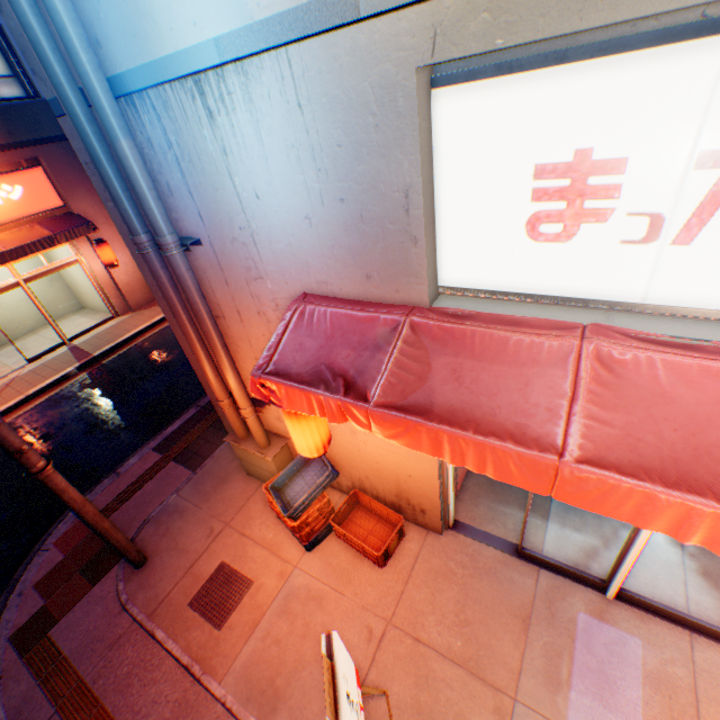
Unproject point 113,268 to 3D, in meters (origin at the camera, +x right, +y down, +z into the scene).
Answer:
(-8.70, -3.23, 12.69)

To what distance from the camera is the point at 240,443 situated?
6000mm

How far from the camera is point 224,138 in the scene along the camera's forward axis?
3.12m

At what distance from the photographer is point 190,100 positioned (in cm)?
307

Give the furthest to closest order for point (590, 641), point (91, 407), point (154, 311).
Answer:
point (154, 311), point (91, 407), point (590, 641)

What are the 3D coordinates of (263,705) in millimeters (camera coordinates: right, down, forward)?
(-1085, 3904, 4062)

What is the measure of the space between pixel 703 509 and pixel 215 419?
8.11 metres

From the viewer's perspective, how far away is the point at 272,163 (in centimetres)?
302

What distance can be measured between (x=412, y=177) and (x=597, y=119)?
1.09 m

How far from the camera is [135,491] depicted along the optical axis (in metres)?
6.86

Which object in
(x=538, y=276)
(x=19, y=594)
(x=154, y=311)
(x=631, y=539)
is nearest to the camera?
(x=538, y=276)

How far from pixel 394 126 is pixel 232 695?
235 inches

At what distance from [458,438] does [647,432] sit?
1066mm

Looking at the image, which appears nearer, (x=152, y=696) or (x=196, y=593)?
(x=152, y=696)

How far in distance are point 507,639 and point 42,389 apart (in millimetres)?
12963

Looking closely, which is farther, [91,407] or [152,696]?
[91,407]

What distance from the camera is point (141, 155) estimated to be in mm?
3494

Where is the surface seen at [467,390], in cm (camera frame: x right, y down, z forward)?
(78, 23, 262)

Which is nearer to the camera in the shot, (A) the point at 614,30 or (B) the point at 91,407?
(A) the point at 614,30

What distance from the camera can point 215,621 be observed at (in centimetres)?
483

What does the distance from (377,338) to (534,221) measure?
1447 millimetres

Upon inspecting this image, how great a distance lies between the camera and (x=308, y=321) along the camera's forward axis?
3.47 m

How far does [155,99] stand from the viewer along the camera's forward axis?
325 centimetres
